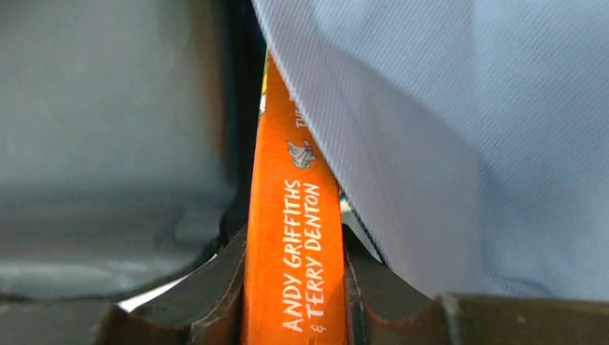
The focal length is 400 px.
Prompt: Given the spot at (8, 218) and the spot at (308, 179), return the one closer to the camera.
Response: the spot at (308, 179)

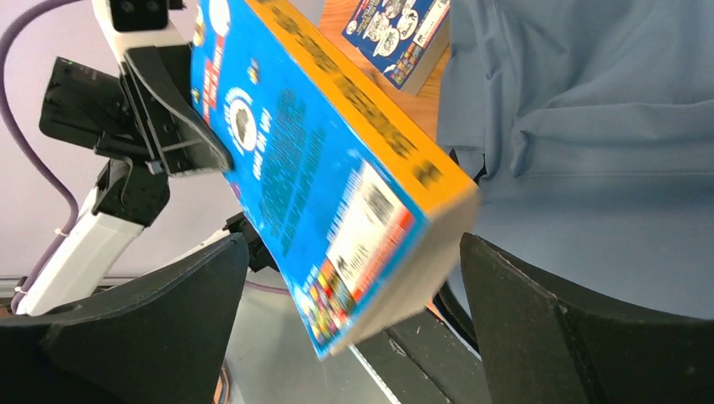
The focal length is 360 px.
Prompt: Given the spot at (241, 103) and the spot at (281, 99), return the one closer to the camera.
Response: the spot at (281, 99)

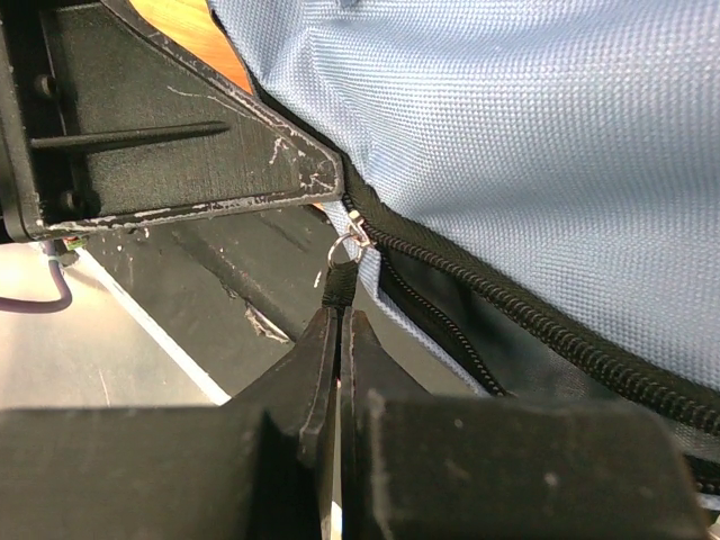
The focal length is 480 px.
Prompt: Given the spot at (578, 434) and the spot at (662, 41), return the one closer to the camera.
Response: the spot at (578, 434)

